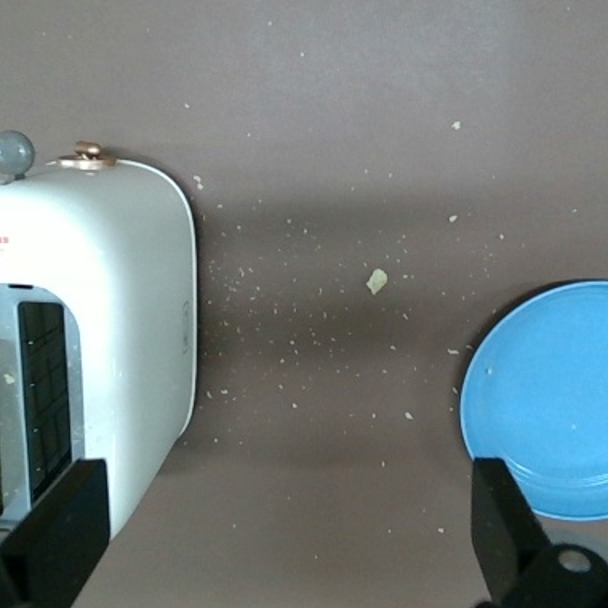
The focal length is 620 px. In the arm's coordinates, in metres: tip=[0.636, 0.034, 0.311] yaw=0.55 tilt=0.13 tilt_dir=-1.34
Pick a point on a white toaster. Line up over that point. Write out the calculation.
White toaster: at (56, 280)
Where the gripper would land: (335, 229)
Gap right in the image ~ -0.139 m
Gap up in the image ~ 0.008 m, after correcting for the viewing angle (in raw pixels, the point is below the landing spot)
Image right, in the arm's axes = (cos(yaw), sin(yaw)) = (cos(0.55), sin(0.55)) = (0.853, 0.523)
Image up, in the arm's axes = (-sin(yaw), cos(yaw)) = (-0.523, 0.853)
Move = gap right * image right + gap up * image up = -0.139 * (0.853, 0.523) + 0.008 * (-0.523, 0.853) = (-0.123, -0.066) m
Goal = tip + move = (0.636, 0.034) + (-0.123, -0.066) = (0.513, -0.032) m
Length of the move = sqrt((-0.123)**2 + (-0.066)**2) = 0.140 m
Lined up already (within 0.02 m)? 0.140 >= 0.02, so no
